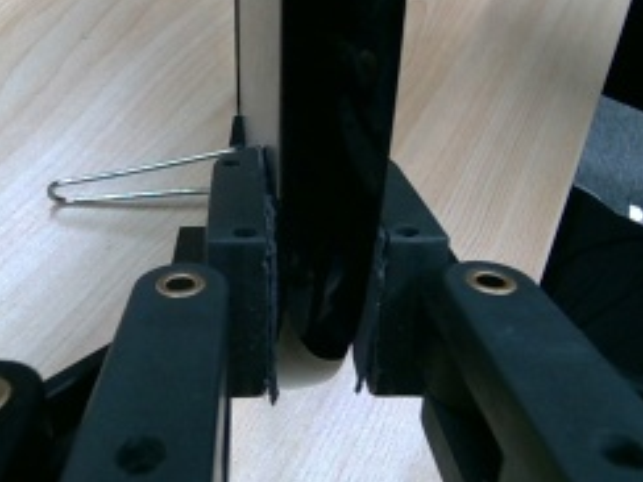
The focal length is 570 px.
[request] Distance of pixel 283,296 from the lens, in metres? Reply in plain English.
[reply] Pixel 283,296 has a depth from the camera of 0.092 metres.
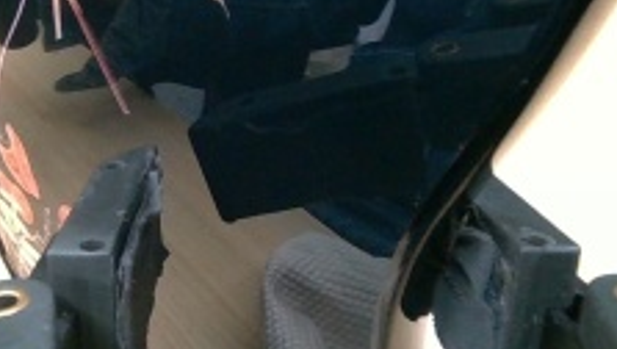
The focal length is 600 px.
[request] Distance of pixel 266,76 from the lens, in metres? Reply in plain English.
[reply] Pixel 266,76 has a depth from the camera of 0.081 metres.
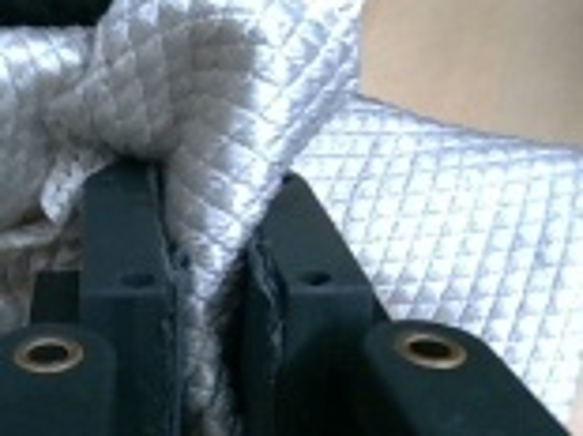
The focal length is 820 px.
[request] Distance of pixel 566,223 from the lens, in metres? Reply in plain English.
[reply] Pixel 566,223 has a depth from the camera of 0.111 metres.
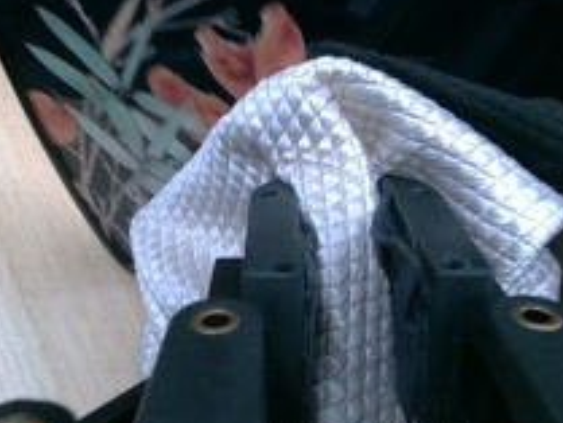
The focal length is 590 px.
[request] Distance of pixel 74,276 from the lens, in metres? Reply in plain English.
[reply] Pixel 74,276 has a depth from the camera of 0.165 metres.
